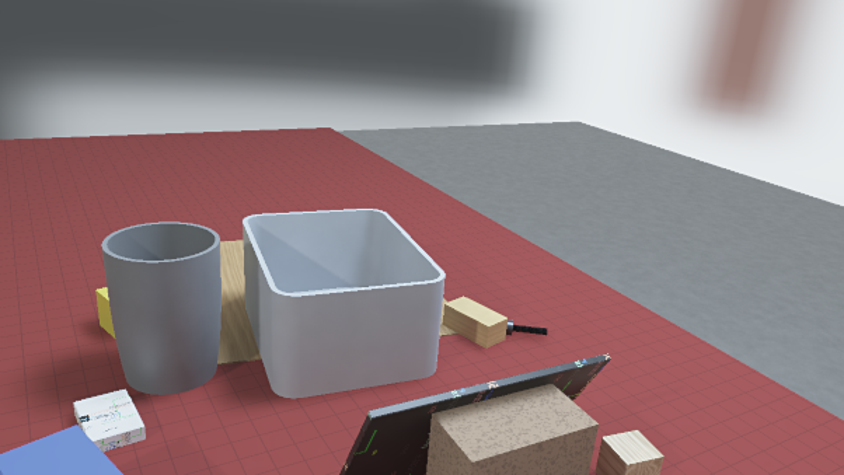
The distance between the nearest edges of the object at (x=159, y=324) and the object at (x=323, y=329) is 3.2 centimeters.
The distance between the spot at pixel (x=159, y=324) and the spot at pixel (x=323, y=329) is 12.2 centimeters.
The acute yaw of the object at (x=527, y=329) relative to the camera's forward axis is 85 degrees.
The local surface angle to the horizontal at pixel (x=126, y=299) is 89 degrees.
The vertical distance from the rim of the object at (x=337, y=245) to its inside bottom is 8.8 centimeters.
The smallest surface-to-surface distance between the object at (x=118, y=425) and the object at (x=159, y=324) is 1.2 centimeters.
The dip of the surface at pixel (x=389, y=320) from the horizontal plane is 90 degrees.
